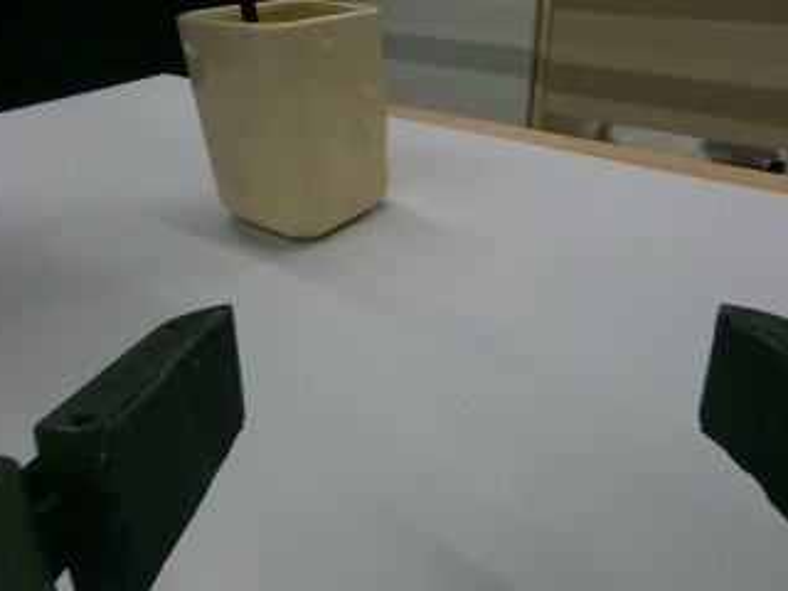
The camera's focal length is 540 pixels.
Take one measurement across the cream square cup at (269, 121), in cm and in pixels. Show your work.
Actual size ~ 9.6 cm
Opposite edges: (202, 126), (384, 113)
Size in pixels = sqrt((384 - 202)**2 + (126 - 113)**2) = 182 px
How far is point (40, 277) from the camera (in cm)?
27.1
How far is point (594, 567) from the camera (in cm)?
14.4
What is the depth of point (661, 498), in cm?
16.1
